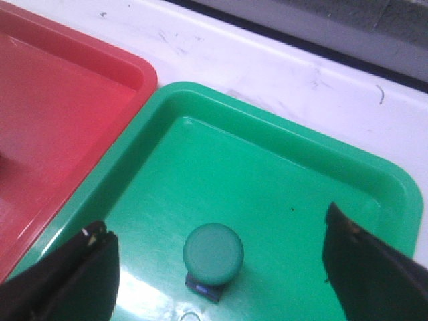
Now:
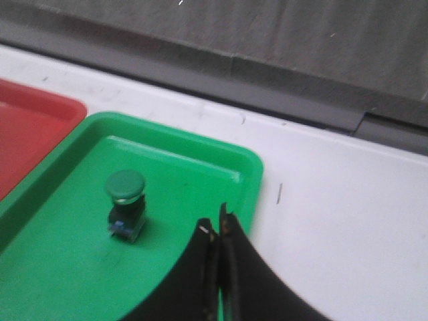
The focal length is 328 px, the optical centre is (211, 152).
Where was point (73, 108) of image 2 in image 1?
[139, 73]
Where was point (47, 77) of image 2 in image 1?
[105, 12]
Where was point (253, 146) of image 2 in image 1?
[395, 146]
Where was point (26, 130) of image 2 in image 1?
[79, 100]
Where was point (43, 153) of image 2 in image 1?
[98, 152]
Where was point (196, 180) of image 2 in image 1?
[308, 203]
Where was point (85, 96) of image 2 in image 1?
[155, 46]
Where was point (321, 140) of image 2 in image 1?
out of view
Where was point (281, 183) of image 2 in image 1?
out of view
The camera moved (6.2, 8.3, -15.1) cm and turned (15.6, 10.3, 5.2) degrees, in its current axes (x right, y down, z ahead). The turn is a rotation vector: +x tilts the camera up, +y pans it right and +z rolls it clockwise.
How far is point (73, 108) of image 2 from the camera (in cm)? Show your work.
Match in image 1: (139, 73)
Lens distortion: small
With the camera's turn undone = (139, 73) rotated by (-15.6, -10.3, -5.2) degrees = (73, 172)
Parallax in y = 172 - 108 = 64 px
Pixels from centre = 172 - 152 = 20 px
Depth = (focal length * move down - pixels from centre * move ahead) / parallax = (328 * 8.3 - 20 * (-15.1)) / 64 = (2722.4 - (-302)) / 64 = 3024.4 / 64 = 47.3 cm
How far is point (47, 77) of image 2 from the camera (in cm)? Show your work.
Match in image 1: (105, 12)
Lens distortion: small
With the camera's turn undone = (105, 12) rotated by (-15.6, -10.3, -5.2) degrees = (37, 115)
Parallax in y = 115 - 77 = 38 px
Pixels from centre = 115 - 152 = -37 px
Depth = (focal length * move down - pixels from centre * move ahead) / parallax = (328 * 8.3 - (-37) * (-15.1)) / 38 = (2722.4 - 558.7) / 38 = 2163.7 / 38 = 56.9 cm
